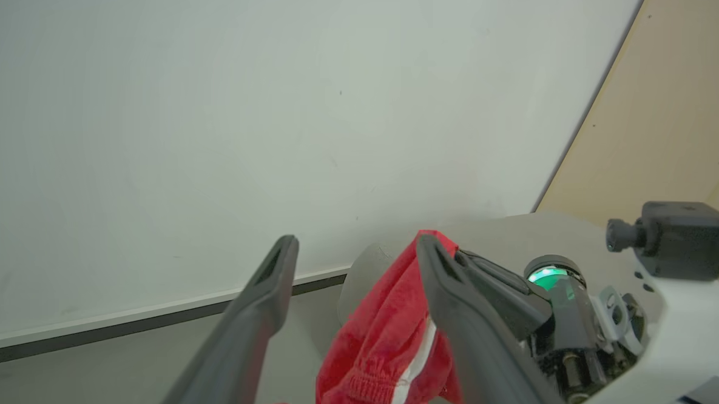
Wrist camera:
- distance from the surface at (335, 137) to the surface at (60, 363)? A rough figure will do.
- ~77 cm.
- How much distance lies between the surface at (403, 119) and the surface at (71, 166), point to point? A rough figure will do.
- ~72 cm.
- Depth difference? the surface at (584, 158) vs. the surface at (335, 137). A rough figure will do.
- ~49 cm.
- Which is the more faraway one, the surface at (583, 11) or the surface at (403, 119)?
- The surface at (583, 11).
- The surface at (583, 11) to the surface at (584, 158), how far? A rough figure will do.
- ~55 cm.
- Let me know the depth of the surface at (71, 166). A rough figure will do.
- ~45 cm.
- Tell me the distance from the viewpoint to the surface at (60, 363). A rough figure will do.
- ~54 cm.
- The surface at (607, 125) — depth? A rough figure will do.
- ~115 cm.
